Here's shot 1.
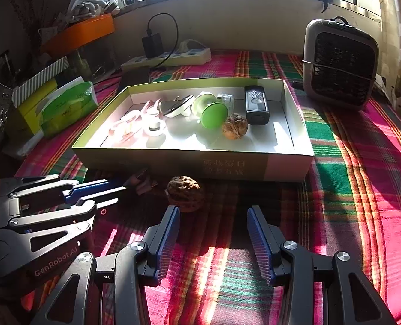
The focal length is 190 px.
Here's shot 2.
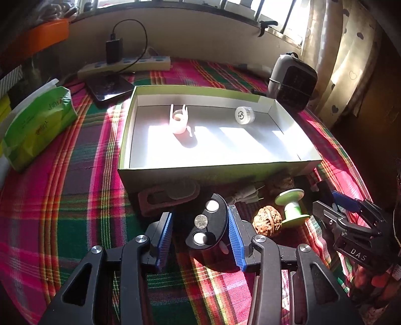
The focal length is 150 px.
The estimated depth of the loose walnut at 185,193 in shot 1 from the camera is 13.0 centimetres.
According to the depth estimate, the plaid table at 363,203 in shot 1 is 11.8 centimetres from the camera.
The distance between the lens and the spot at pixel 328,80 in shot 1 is 19.6 centimetres.
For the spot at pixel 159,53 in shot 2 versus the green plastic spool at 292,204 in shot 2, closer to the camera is the green plastic spool at 292,204 in shot 2.
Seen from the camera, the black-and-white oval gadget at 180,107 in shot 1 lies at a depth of 21.5 centimetres.
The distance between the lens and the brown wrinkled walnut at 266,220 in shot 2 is 11.7 centimetres.
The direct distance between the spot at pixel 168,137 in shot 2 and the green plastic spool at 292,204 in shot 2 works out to 15.3 centimetres.
